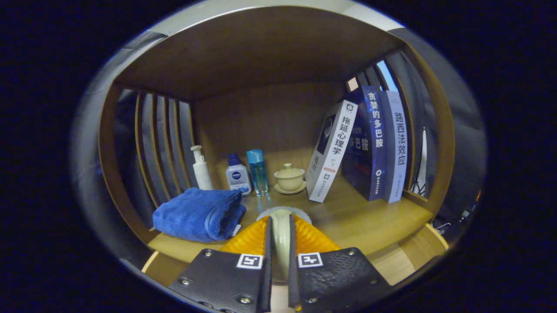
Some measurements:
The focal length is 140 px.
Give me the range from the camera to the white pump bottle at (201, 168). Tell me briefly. About 0.338 m.
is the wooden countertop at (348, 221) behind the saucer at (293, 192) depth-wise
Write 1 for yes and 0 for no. 0
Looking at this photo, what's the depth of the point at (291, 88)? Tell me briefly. Close to 0.387 m.
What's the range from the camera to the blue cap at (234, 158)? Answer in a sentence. I'd say 0.360 m.
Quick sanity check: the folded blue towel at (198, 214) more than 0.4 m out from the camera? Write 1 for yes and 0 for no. 0
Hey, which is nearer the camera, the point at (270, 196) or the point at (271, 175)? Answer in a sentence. The point at (270, 196) sits closer.
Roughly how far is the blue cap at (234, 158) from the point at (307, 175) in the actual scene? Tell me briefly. Roughly 0.207 m in a straight line.
